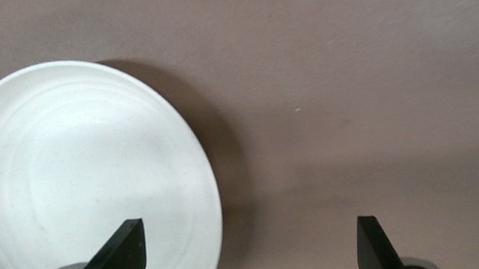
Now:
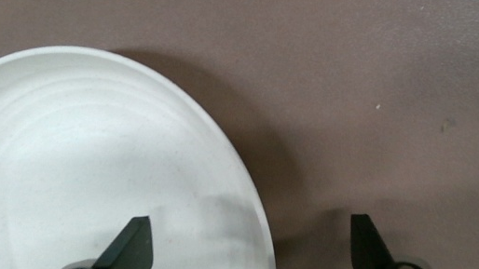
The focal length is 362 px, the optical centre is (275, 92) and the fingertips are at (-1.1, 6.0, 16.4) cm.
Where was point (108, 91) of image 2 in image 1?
[106, 91]
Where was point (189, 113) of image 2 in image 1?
[165, 111]
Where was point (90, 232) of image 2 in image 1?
[94, 191]
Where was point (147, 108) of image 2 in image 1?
[135, 104]
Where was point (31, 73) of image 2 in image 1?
[49, 77]
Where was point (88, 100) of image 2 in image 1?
[92, 96]
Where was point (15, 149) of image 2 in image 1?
[35, 130]
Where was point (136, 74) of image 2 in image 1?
[126, 82]
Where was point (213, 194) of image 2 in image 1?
[183, 166]
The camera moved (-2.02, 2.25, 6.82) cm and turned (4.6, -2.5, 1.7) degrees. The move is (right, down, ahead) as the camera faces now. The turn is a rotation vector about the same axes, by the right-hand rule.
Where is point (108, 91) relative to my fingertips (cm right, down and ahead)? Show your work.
Same point in image 1: (106, 91)
Lens distortion: small
With the camera's turn undone = (106, 91) rotated by (-4.6, 2.5, -1.7) degrees = (125, 125)
Parallax in y = 125 - 91 = 34 px
Pixels from centre = 125 - 92 = 33 px
Depth = (focal length * move down - pixels from centre * move ahead) / parallax = (362 * 2.25 - 33 * 6.82) / 34 = (814.5 - 225.06) / 34 = 589.44 / 34 = 17.3 cm
Right of the camera = (x - centre x) * depth / focal length = (108 - 275) * 17.3 / 362 = -8.0 cm
Down from the camera = (y - centre y) * depth / focal length = (91 - 92) * 17.3 / 362 = 0.0 cm
From the fingertips = (right, down, depth) - fingertips = (-8.0, 0.0, 17.3) - (-1.1, 6.0, 16.4) = (-6.9, -6.0, 0.9) cm
Between the fingers? no
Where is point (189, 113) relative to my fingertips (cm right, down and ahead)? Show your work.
Same point in image 1: (165, 111)
Lens distortion: small
With the camera's turn undone = (165, 111) rotated by (-4.6, 2.5, -1.7) degrees = (182, 143)
Parallax in y = 143 - 113 = 30 px
Pixels from centre = 143 - 92 = 51 px
Depth = (focal length * move down - pixels from centre * move ahead) / parallax = (362 * 2.25 - 51 * 6.82) / 30 = (814.5 - 347.82) / 30 = 466.68 / 30 = 15.6 cm
Right of the camera = (x - centre x) * depth / focal length = (189 - 275) * 15.6 / 362 = -3.7 cm
Down from the camera = (y - centre y) * depth / focal length = (113 - 92) * 15.6 / 362 = 0.9 cm
From the fingertips = (right, down, depth) - fingertips = (-3.7, 0.9, 15.6) - (-1.1, 6.0, 16.4) = (-2.6, -5.1, -0.8) cm
Between the fingers? no
